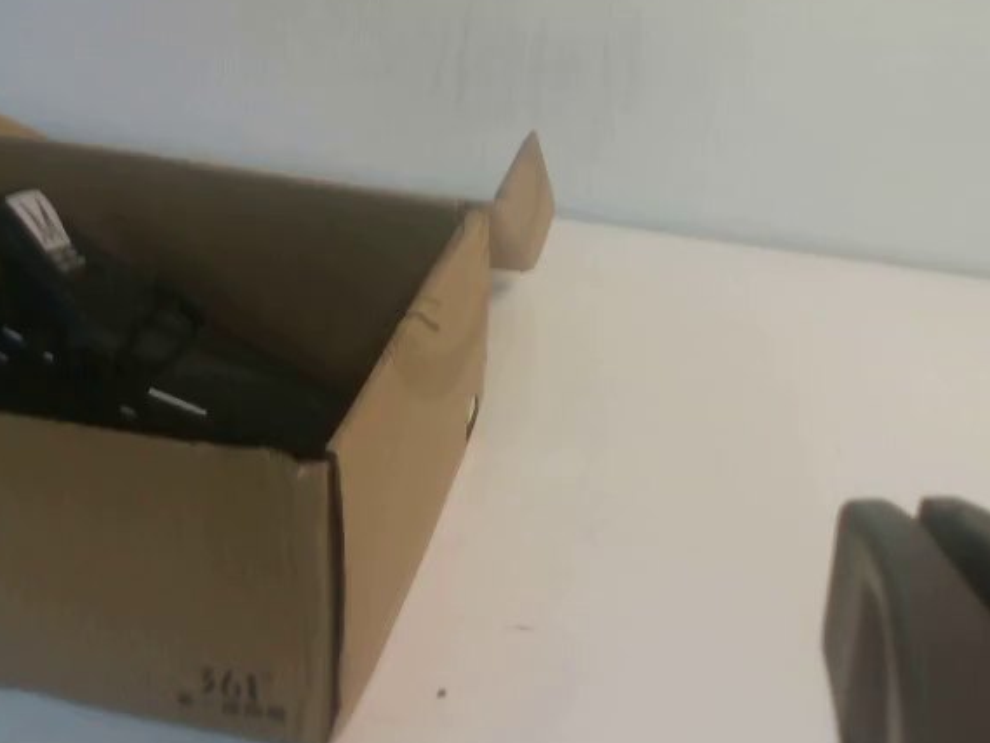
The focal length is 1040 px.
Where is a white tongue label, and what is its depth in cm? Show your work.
Position in the image: (30, 204)
Opposite edges: (20, 191), (63, 248)
Span in the image = sqrt((63 - 20)**2 + (248 - 191)**2) = 71 px
Actual span ~ 2.9 cm
Distance = focal length * actual span / span in the image = 1040 * 2.9 / 71 = 42.5 cm
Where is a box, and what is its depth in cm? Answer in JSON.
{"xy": [193, 583], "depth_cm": 31.6}
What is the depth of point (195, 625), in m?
0.33
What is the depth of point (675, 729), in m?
0.37
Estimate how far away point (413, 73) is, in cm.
77.2
